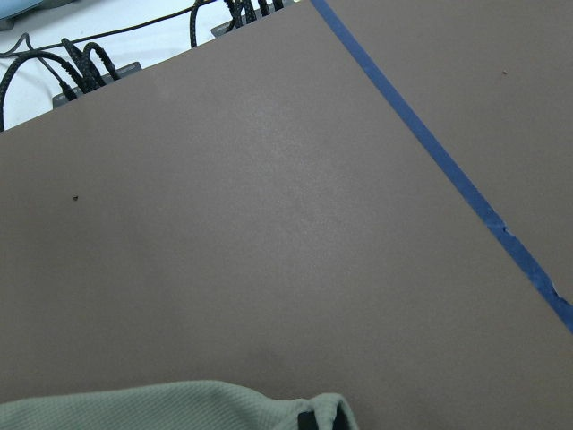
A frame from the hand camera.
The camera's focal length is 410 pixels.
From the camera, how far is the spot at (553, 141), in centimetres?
25.7 centimetres
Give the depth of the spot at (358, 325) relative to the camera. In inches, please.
8.6 inches
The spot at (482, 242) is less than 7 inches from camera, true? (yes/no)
no
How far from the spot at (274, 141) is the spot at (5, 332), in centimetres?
19.2 centimetres
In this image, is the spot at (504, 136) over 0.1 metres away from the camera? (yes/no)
yes
